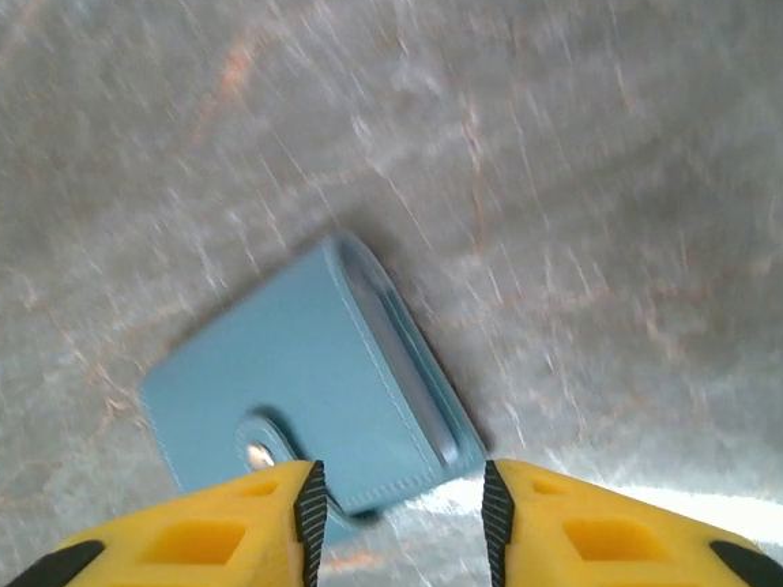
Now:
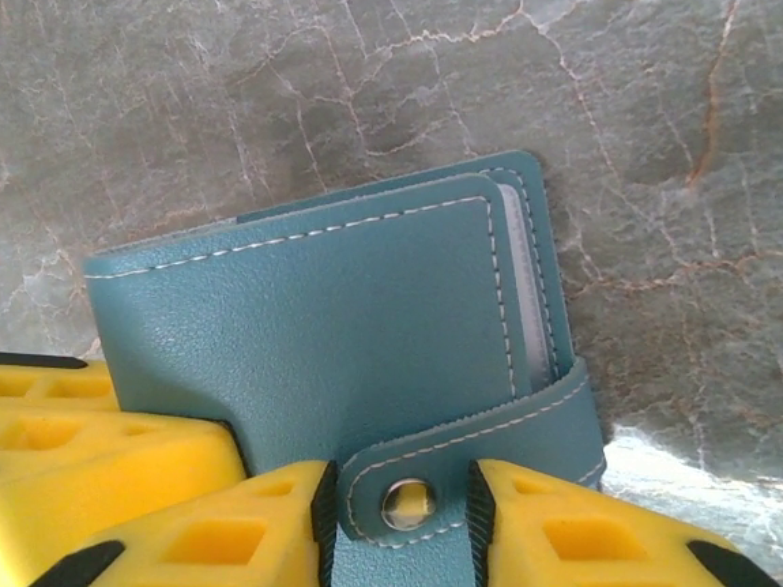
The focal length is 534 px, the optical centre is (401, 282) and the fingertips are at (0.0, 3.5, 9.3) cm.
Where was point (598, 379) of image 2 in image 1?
[451, 389]
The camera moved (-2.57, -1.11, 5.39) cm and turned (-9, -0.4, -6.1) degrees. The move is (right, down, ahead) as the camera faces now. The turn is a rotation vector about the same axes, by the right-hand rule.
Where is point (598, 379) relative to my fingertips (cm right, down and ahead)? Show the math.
In image 1: (451, 389)
Lens distortion: small
Corrected for the turn = (451, 389) rotated by (9, 0.4, 6.1) degrees = (447, 309)
Shift in x = 447 − 598 = -151 px
Pixels from centre = 447 − 401 = 46 px
Depth = (focal length × move right − pixels from centre × move ahead) / shift = (534 × (-2.57) − 46 × 5.39) / (-151) = (-1372.38 − 247.94) / (-151) = -1620.32 / (-151) = 10.7 cm
Right of the camera = (x − centre x) × depth / focal length = (598 − 401) × 10.7 / 534 = 3.9 cm
Down from the camera = (y − centre y) × depth / focal length = (379 − 282) × 10.7 / 534 = 1.9 cm
From the fingertips = (right, down, depth) − fingertips = (3.9, 1.9, 10.7) − (0.0, 3.5, 9.3) = (3.9, -1.6, 1.4) cm
Is that point where the fingertips would close? no
